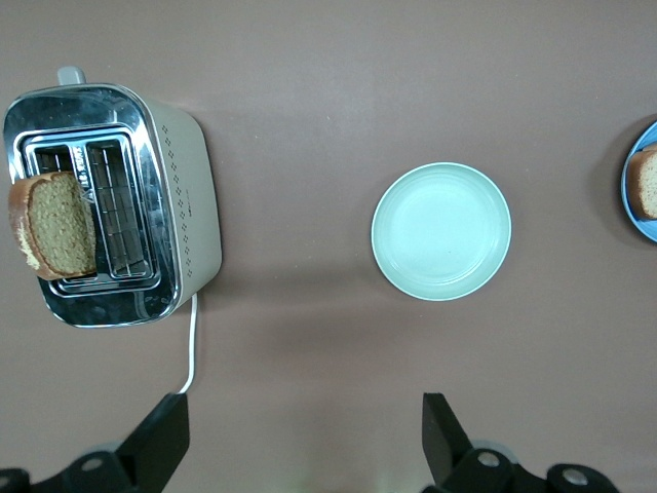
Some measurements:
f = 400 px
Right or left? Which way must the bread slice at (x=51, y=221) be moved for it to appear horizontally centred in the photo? Right.
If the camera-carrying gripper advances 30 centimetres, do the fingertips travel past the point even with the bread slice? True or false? True.
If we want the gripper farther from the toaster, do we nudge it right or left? Right.
